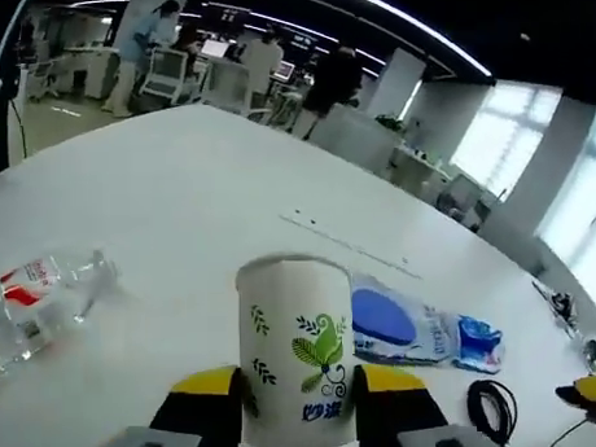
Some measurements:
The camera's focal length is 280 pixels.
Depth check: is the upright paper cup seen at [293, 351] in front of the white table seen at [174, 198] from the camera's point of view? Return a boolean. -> true
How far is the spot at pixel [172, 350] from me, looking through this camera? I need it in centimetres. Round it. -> 19 centimetres
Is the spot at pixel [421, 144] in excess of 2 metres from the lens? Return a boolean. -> true
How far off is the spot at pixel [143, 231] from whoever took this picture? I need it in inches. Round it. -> 11 inches
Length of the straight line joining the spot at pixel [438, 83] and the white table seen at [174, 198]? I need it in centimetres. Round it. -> 691 centimetres
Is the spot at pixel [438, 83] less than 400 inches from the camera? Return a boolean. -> true
